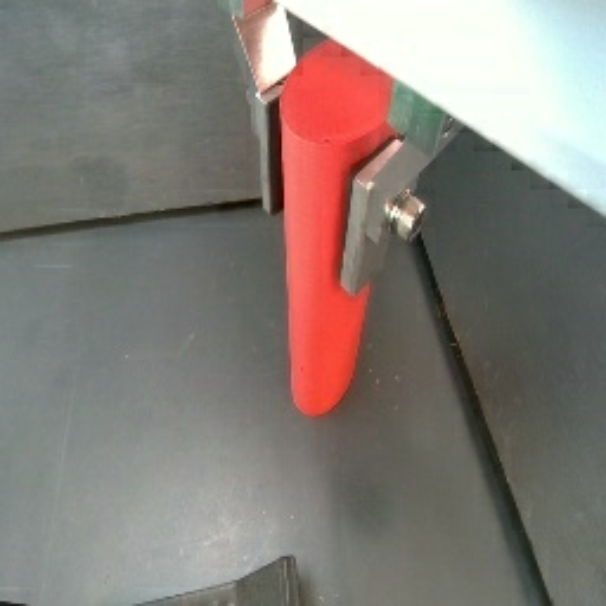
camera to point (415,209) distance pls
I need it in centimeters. It's 11.3 cm away.
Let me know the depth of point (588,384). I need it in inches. Roughly 7.3 in from the viewpoint.
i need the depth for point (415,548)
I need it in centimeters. It's about 19.6 cm away.
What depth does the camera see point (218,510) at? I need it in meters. 0.206 m, roughly.
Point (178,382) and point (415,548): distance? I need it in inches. Close to 6.2 in.
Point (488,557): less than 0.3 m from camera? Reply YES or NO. YES
